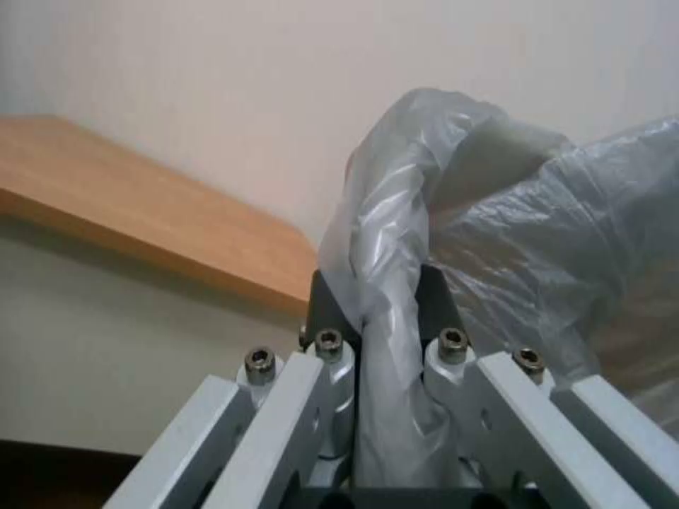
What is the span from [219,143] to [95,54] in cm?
19.6

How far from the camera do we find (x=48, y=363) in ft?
0.91

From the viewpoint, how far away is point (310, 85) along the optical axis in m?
0.63

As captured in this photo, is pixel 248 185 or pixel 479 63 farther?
pixel 479 63

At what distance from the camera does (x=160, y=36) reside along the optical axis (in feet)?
1.75

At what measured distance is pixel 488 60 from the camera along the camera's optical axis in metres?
0.74

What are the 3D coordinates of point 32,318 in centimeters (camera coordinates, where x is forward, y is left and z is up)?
(26.5, 24.0, -3.8)

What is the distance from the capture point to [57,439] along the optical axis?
0.958ft

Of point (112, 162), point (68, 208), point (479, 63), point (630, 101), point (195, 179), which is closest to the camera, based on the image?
point (68, 208)

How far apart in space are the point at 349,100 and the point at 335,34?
90 millimetres

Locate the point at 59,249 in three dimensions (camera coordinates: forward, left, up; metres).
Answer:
(0.260, 0.214, 0.002)

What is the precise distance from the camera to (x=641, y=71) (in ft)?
2.86

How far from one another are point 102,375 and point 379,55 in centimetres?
58.9

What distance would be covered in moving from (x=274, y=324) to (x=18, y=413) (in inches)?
8.30

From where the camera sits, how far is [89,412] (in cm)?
29.6

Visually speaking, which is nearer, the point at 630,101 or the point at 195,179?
the point at 195,179

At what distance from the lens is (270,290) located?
0.31 meters

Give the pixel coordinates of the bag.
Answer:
[385,283]
